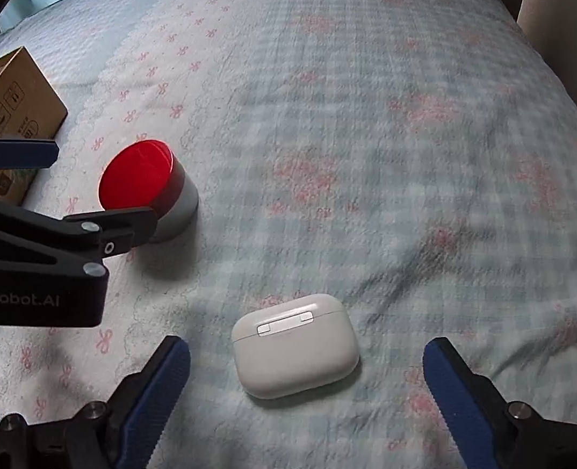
Camera distance of pixel (529,124) (inches)? Answer: 7.8
which of the red-lidded grey jar at (153,192) and the bed at (411,154) does the camera see from farther away Answer: bed
closer to camera: pixel (226,230) or the closed white earbud case at (296,346)? Answer: closed white earbud case at (296,346)
Compute the depth of pixel (99,434) in camera coordinates. Use inches. Answer: 2.4
What's the straight distance from the red-lidded grey jar at (153,192) over to the bed at (411,154) (inches)? Answer: 6.1
